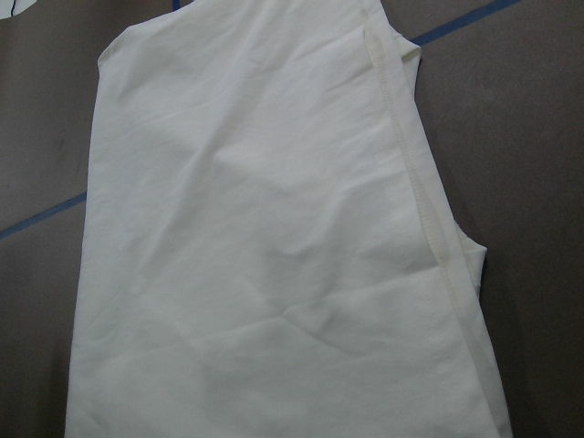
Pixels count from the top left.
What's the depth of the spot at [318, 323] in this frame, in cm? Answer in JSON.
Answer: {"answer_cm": 28.3}
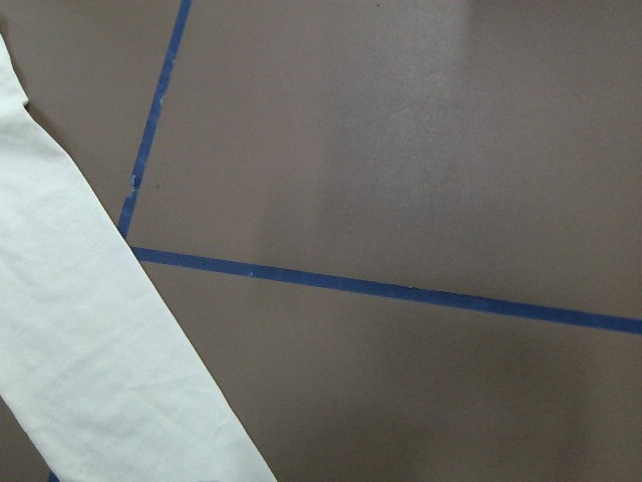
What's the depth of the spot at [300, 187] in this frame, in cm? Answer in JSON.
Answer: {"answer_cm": 36.3}
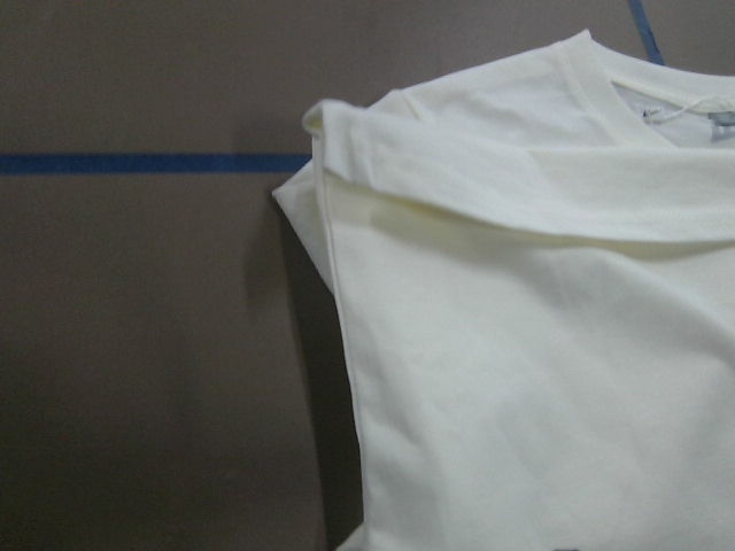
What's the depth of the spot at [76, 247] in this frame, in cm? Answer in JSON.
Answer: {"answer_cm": 21.9}
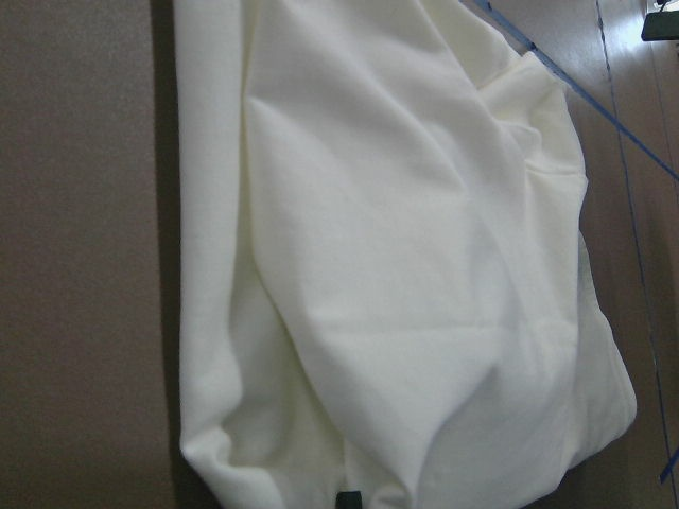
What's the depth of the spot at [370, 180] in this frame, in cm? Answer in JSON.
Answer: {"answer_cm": 16.6}
